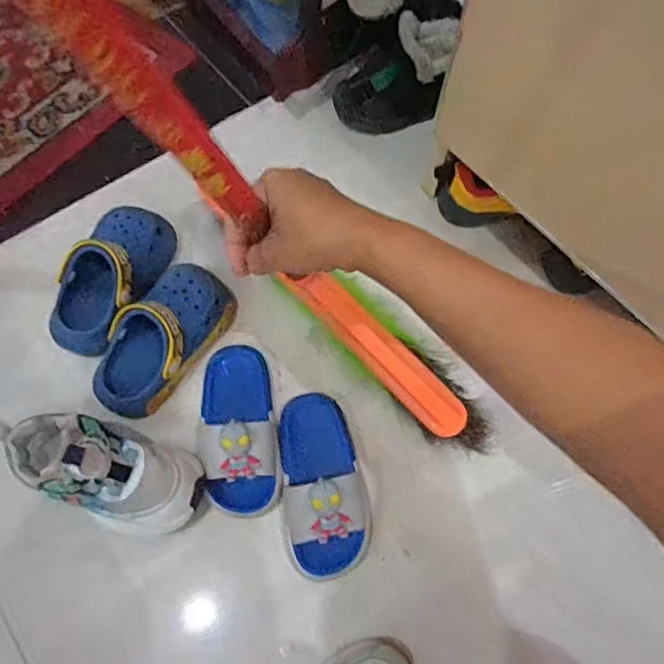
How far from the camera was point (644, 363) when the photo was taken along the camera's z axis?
0.805 ft

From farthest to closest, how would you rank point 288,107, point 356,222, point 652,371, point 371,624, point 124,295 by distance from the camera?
point 288,107, point 124,295, point 371,624, point 356,222, point 652,371

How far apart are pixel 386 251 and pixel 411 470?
31.0 centimetres

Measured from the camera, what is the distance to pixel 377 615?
511 mm

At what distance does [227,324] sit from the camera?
60.3 centimetres

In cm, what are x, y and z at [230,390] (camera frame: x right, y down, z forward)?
(-10.4, 6.0, 57.2)

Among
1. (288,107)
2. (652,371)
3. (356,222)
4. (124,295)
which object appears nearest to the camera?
(652,371)

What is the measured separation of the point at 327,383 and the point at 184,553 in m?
0.22

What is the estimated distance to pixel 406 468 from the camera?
558mm

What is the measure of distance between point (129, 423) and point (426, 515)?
31.0cm

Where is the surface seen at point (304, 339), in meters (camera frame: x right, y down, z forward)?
(-0.030, 0.008, 0.618)

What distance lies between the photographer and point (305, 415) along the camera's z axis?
0.57m

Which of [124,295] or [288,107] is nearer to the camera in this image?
[124,295]

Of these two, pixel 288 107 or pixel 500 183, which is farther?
pixel 288 107

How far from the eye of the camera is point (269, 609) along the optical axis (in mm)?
517

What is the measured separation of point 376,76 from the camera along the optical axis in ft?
2.29

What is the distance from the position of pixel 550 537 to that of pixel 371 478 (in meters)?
0.18

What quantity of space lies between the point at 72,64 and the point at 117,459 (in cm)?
56.6

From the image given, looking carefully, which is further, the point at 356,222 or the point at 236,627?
the point at 236,627

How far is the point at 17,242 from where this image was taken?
67.3 cm

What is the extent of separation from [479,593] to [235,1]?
2.273ft

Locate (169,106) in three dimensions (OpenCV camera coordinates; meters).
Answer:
(-0.214, -0.296, 0.735)

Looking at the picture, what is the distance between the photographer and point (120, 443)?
52.0 cm
